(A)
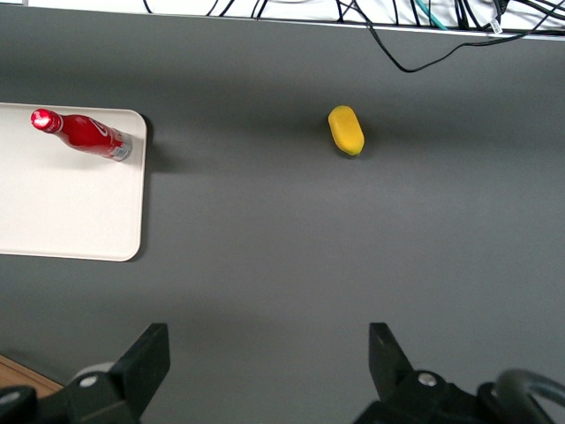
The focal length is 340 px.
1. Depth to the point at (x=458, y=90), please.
approx. 60.1 centimetres
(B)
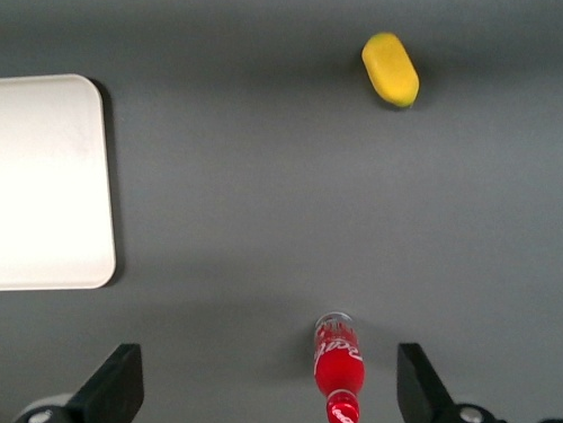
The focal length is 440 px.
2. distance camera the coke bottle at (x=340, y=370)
approx. 41.8 centimetres
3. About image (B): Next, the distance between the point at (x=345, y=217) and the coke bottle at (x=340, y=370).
approx. 18.7 centimetres
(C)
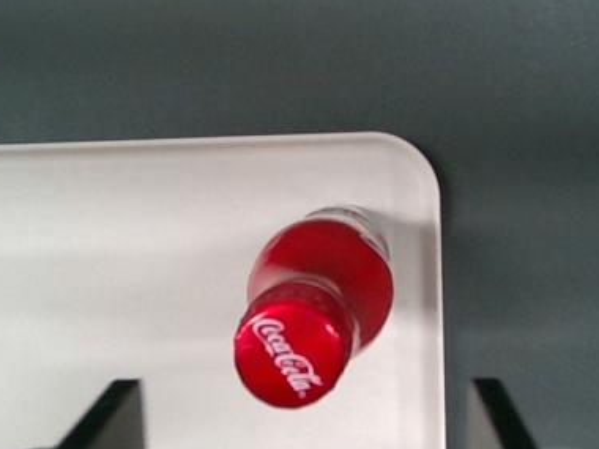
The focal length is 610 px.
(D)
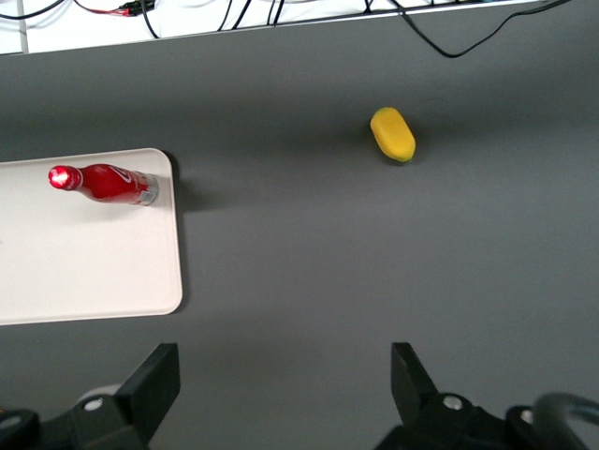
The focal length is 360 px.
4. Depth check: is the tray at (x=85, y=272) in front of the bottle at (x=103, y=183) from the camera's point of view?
nope
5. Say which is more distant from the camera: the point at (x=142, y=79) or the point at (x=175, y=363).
the point at (x=142, y=79)
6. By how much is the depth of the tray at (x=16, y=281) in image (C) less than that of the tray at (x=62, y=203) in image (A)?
25.9 centimetres
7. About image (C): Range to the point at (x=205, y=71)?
approx. 32.6 centimetres
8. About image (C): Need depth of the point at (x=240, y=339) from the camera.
approx. 14.9 centimetres
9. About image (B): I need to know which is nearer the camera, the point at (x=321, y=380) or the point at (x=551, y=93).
the point at (x=321, y=380)
